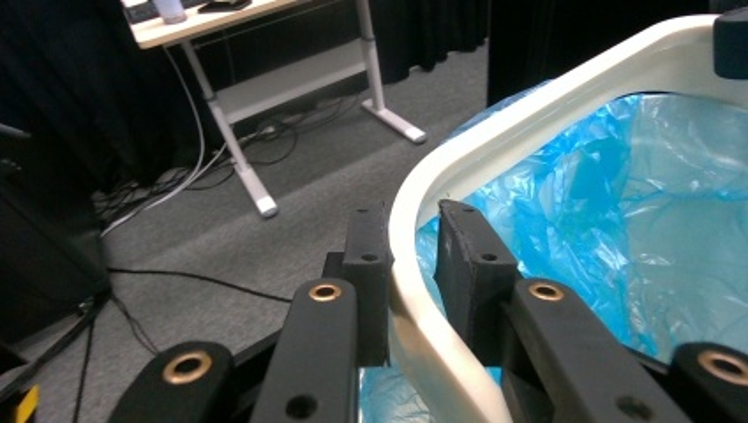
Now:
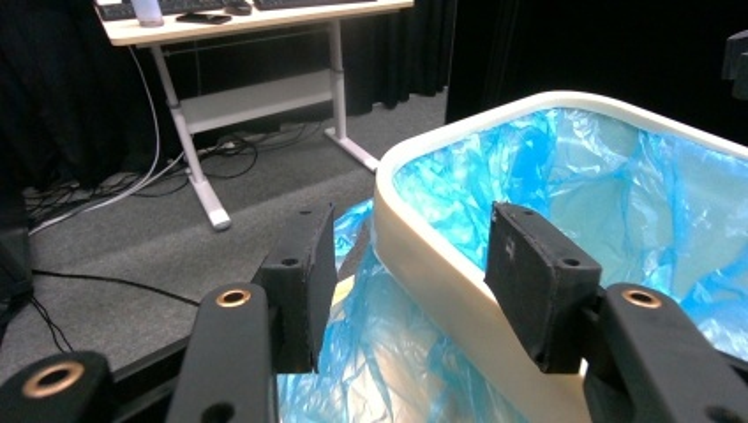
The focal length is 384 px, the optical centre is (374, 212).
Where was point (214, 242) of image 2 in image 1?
[264, 229]
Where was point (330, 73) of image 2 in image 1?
[361, 42]
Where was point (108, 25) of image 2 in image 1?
[135, 28]
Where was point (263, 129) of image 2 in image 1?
[300, 109]
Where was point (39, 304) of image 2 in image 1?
[118, 299]
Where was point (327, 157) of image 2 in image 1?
[366, 131]
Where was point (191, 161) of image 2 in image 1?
[234, 150]
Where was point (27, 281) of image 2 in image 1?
[104, 280]
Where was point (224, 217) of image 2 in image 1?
[271, 204]
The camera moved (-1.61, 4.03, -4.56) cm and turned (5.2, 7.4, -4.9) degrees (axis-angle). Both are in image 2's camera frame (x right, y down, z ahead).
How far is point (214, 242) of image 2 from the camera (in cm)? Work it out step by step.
Same point in image 1: (264, 229)
Lens distortion: small
Without the rotation = (264, 229) rotated by (-5.2, -7.4, 4.9) degrees = (204, 254)
Parallax in y = 254 - 242 = 12 px
Pixels from centre = 254 - 212 = 42 px
Depth = (focal length × move down - pixels from centre × move ahead) / parallax = (384 × 4.03 - 42 × (-4.56)) / 12 = (1547.52 - (-191.52)) / 12 = 1739.04 / 12 = 144.9 cm
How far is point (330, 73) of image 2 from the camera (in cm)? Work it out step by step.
Same point in image 1: (361, 42)
Lens distortion: small
Without the rotation = (361, 42) rotated by (-5.2, -7.4, 4.9) degrees = (325, 78)
Parallax in x = 325 - 330 = -5 px, too small to triangulate
Estimated depth ≈ 186.1 cm
